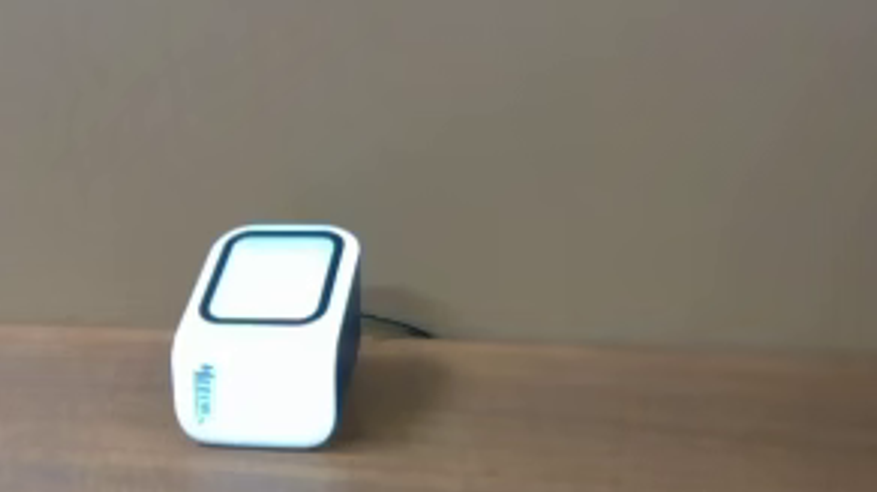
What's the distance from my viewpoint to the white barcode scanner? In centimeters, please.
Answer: 52.4
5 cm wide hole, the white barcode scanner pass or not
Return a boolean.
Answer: false
